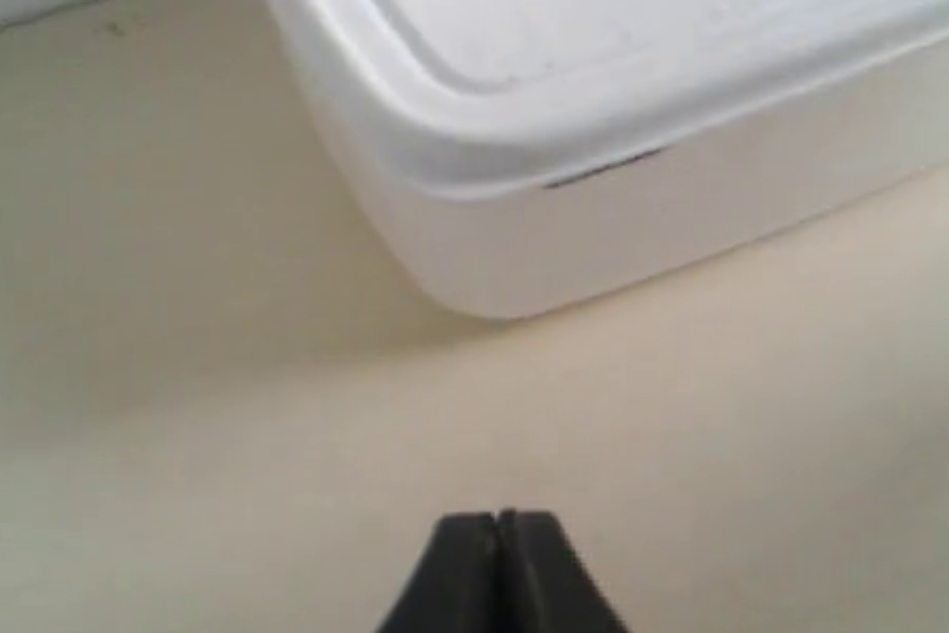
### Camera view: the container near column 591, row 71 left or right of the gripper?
right

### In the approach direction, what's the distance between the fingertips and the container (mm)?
67 mm along the approach axis.

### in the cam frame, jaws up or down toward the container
Head up to aim at the container.

